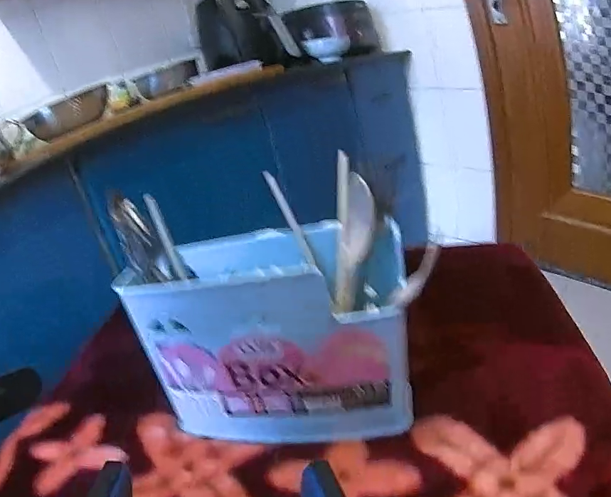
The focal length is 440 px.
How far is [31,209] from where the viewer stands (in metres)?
0.626

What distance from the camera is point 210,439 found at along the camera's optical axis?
31.6 cm

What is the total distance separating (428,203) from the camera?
1.743 m

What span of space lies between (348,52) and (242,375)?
128.0cm

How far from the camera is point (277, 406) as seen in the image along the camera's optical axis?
296 millimetres

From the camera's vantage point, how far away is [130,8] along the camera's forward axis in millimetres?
1215

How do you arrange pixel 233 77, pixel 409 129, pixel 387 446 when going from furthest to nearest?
pixel 409 129 > pixel 233 77 > pixel 387 446

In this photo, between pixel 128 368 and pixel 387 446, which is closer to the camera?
pixel 387 446

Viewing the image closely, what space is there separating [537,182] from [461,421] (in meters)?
1.360

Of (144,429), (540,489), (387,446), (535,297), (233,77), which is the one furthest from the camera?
(233,77)

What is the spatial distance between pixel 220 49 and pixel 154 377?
1.110 meters

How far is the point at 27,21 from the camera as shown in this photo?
96.9 cm

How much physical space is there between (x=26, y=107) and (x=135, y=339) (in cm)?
93.1

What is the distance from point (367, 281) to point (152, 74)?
105.7 cm

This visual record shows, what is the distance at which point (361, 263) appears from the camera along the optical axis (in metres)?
0.295

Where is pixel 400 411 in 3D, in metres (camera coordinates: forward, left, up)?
(0.296, -0.072, -0.113)

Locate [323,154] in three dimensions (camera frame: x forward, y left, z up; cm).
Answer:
(120.0, -5.8, 26.3)

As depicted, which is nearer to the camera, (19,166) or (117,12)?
(19,166)

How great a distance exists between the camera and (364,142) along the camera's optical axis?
134.5cm

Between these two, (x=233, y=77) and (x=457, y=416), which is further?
(x=233, y=77)

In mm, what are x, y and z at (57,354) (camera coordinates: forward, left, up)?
(677, 445, -176)

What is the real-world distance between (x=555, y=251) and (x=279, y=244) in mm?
1467

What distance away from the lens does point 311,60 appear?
128.5 centimetres
